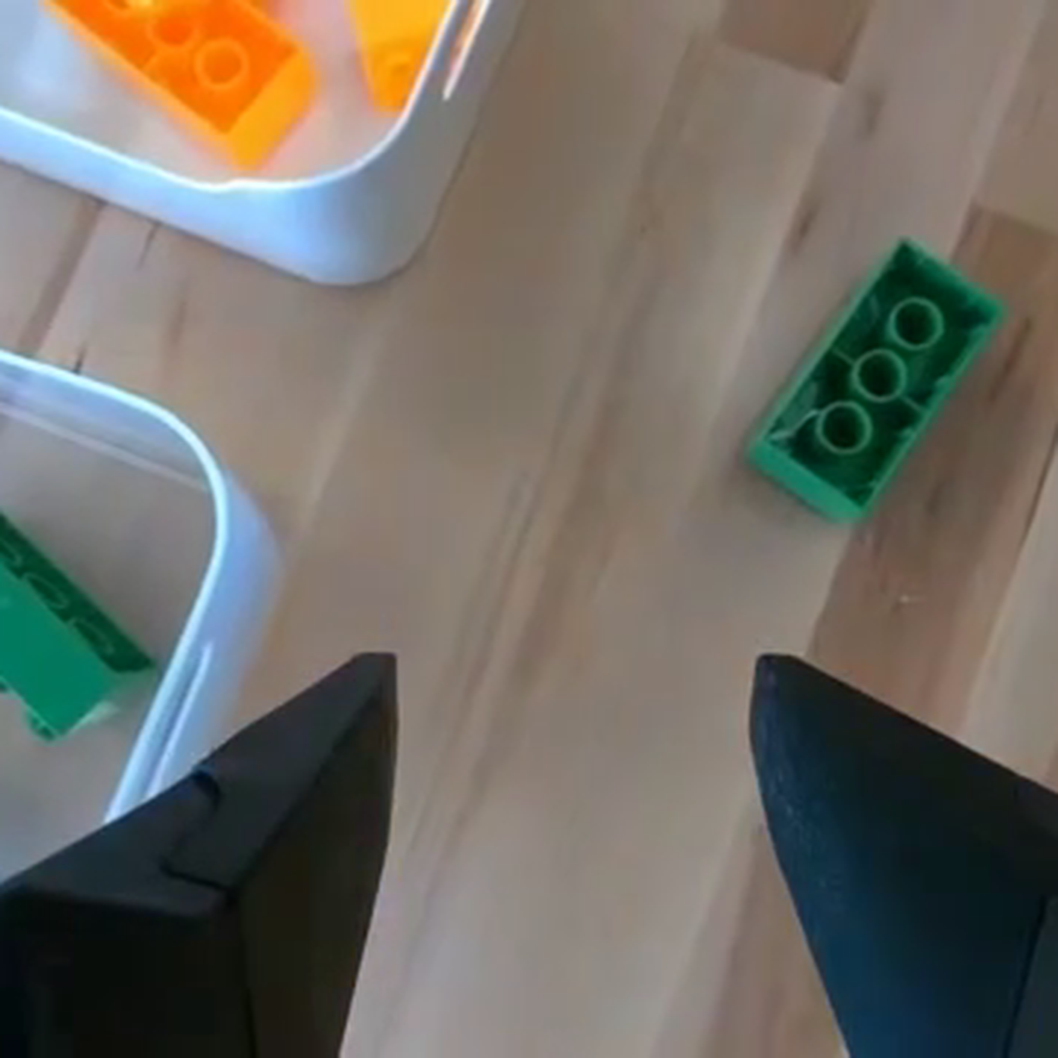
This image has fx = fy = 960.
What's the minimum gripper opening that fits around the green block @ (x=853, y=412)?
around 3.4 cm

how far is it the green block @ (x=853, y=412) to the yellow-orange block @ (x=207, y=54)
around 18.5 cm

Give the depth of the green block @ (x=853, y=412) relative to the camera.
around 23.5 cm

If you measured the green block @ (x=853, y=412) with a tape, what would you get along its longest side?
around 6.8 cm

